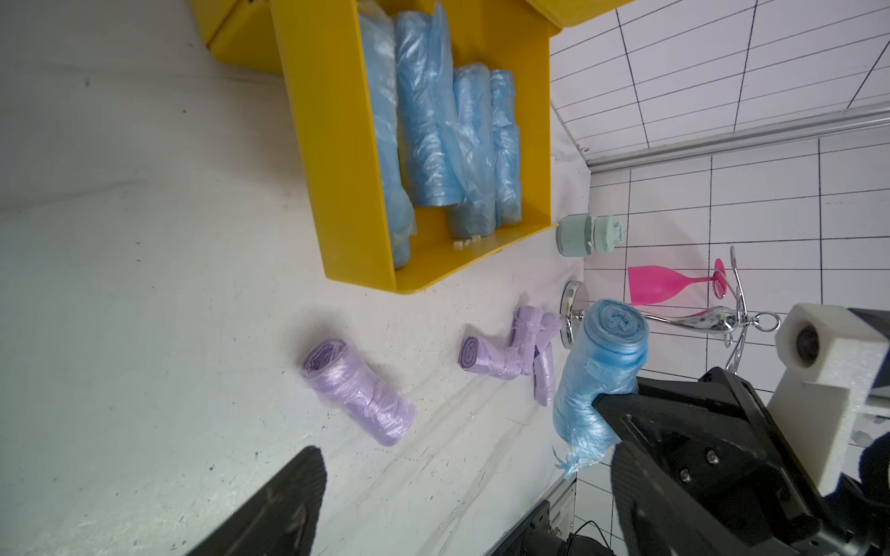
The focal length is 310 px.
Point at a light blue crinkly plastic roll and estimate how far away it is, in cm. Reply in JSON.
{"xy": [424, 64], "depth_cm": 17.1}
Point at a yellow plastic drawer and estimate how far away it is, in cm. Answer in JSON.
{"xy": [502, 33], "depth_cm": 25.2}
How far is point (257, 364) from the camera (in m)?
0.206
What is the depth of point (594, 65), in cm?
53.4
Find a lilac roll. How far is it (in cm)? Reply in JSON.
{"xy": [338, 375], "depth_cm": 21.8}
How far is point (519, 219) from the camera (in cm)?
26.5
